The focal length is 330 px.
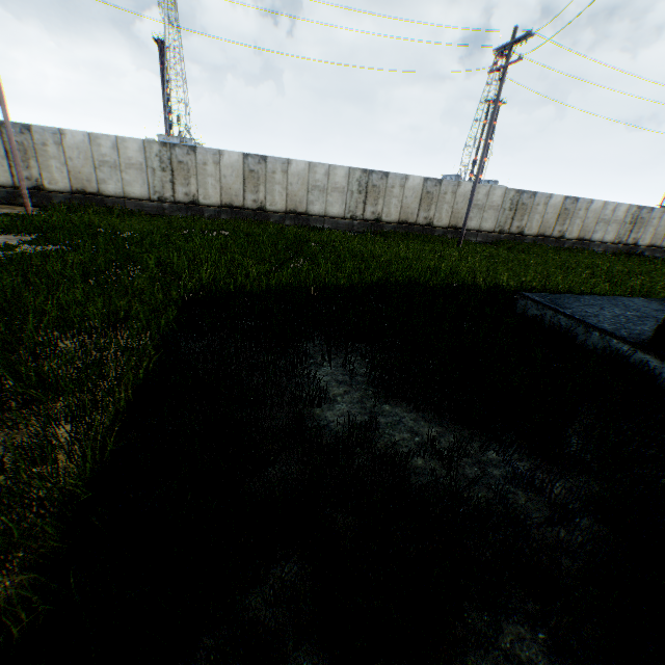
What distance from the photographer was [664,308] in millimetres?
9047

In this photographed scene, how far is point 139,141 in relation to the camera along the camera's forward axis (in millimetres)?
16984

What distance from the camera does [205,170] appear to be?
1816cm

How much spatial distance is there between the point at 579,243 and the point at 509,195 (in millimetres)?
7844

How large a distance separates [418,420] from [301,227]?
52.8 feet

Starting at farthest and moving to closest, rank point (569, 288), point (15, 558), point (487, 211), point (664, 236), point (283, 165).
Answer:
point (664, 236) > point (487, 211) > point (283, 165) > point (569, 288) > point (15, 558)

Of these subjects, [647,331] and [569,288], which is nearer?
[647,331]

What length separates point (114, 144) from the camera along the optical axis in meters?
16.8

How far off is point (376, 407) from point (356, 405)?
0.28m

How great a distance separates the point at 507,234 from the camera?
23.8 metres

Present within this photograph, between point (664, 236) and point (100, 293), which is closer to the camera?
point (100, 293)

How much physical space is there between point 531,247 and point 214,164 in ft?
66.2

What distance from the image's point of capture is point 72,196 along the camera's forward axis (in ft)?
56.7

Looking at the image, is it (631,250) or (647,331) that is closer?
(647,331)

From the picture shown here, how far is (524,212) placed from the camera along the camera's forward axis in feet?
76.8

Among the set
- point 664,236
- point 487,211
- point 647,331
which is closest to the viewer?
point 647,331

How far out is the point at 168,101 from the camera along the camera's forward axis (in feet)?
244

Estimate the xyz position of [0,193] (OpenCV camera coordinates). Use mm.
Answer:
(-16583, -6929, 16609)

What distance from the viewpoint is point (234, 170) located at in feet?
60.5

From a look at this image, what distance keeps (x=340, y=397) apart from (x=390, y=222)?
19019 millimetres

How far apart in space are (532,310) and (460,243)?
36.8 feet

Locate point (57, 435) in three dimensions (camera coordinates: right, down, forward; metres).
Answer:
(-2.96, 1.11, 3.58)

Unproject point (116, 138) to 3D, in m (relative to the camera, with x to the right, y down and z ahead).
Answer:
(-10.85, -9.75, 16.73)
